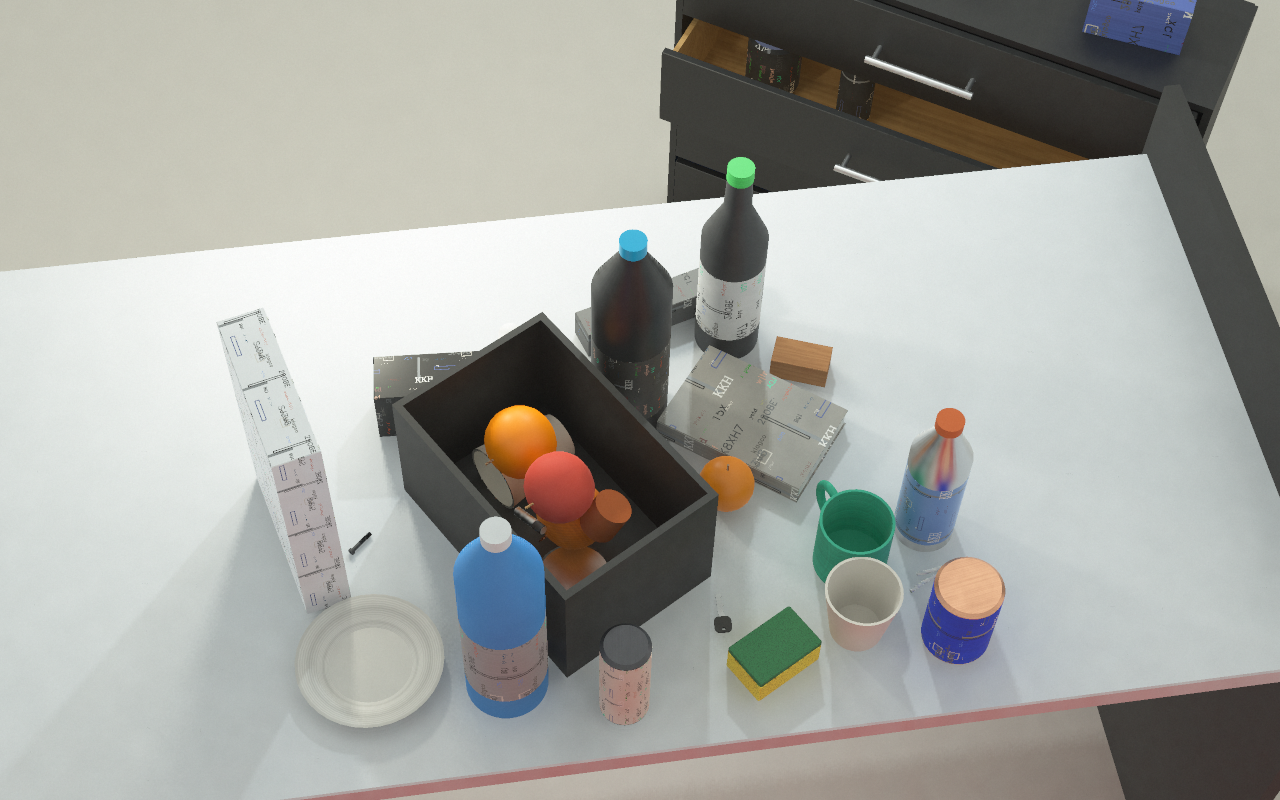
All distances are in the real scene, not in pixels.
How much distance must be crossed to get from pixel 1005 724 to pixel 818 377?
0.912 meters

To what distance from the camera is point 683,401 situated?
7.535 ft

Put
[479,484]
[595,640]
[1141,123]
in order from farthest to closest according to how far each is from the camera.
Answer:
[1141,123], [479,484], [595,640]

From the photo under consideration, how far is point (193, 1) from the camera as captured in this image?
3834mm

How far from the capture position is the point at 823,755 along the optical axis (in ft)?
9.741

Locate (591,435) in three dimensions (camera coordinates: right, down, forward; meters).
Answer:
(-0.054, 0.040, 2.244)

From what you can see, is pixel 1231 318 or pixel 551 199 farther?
pixel 551 199

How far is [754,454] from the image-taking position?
225.7 centimetres

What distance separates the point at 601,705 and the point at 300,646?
0.328 meters

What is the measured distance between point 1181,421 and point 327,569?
0.998m

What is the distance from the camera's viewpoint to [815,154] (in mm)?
2939

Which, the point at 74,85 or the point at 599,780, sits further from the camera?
the point at 74,85

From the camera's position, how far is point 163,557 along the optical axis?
219.9 centimetres

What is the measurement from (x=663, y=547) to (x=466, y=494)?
211 millimetres

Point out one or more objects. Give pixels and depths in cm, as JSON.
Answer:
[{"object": "battery", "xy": [530, 520], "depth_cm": 213.6}, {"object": "cylinder", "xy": [605, 516], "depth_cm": 207.4}]

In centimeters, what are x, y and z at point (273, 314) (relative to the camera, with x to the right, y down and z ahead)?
(-43.9, -10.2, 239.1)

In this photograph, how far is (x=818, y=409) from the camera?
2.294 m

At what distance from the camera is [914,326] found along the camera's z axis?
239.9 cm
